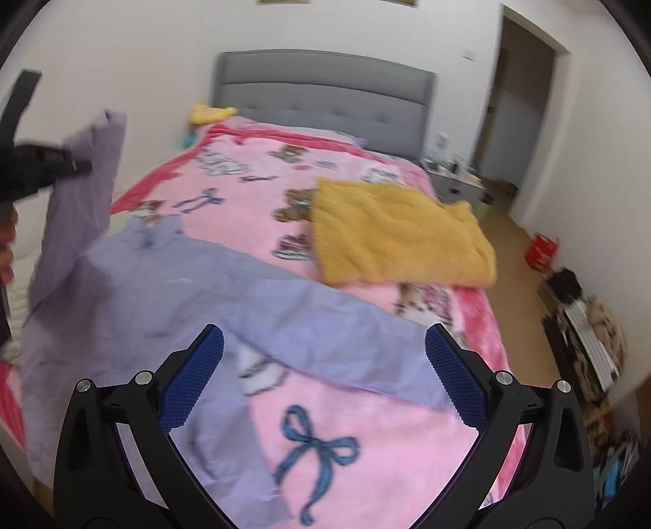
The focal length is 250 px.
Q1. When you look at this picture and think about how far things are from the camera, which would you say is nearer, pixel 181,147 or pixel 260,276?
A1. Pixel 260,276

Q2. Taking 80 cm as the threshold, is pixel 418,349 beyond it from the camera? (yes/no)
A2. No

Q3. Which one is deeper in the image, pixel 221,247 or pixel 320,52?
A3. Pixel 320,52

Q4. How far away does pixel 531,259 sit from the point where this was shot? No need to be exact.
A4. 157 cm

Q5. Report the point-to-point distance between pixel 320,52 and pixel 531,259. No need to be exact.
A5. 224 cm

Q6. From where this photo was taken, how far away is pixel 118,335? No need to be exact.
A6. 31 cm

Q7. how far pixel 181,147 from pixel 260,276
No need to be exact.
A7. 132 cm

